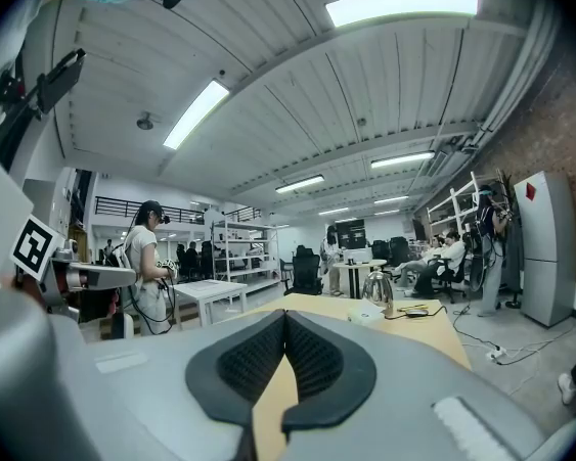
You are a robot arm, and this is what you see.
What is the direct line distance between the spot at pixel 290,95 and the spot at pixel 403,195 (m)?
About 4.77 m
Identify the one closer to the camera: the spot at pixel 160,131 or the spot at pixel 403,195.
The spot at pixel 160,131
From the camera, how far is the spot at pixel 290,95 (m)?
About 1.50 m
quick q: the spot at pixel 299,276 farther from cam than the spot at pixel 246,127? (yes/no)
Yes
How far away from the viewer does the spot at pixel 187,183 sit (m)?
About 3.06 m
what depth is the spot at pixel 198,262 at
Report lengths in m.
About 3.90 m
The spot at pixel 246,127 to the spot at pixel 187,183, how far (m)?
About 2.04 m
